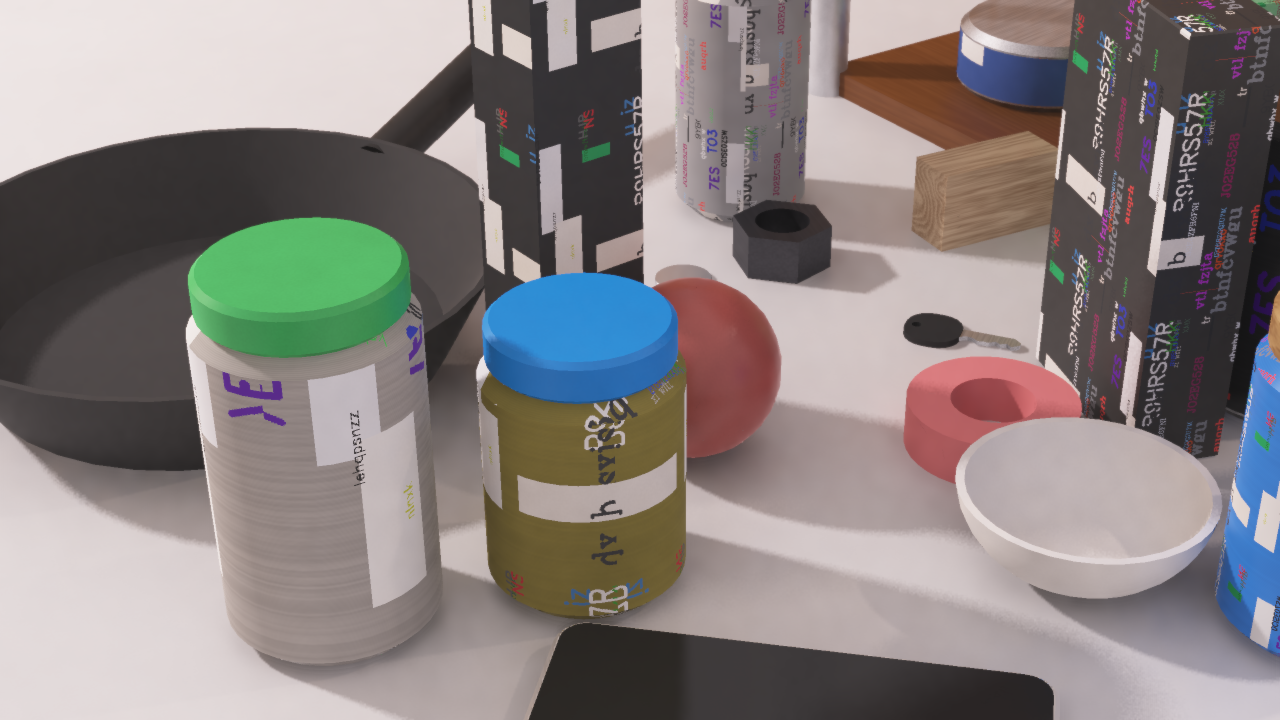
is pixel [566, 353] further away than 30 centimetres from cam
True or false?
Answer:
true
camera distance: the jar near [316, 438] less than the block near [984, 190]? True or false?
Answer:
true
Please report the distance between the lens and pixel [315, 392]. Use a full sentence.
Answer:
Measured from the camera, pixel [315, 392] is 56.2 centimetres away.
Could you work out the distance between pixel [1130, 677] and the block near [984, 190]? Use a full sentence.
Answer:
The direct distance between pixel [1130, 677] and the block near [984, 190] works out to 30.6 centimetres.
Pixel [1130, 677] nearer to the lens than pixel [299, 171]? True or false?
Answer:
true
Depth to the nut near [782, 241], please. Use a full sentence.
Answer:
The z-distance from the camera to the nut near [782, 241] is 83.2 centimetres.
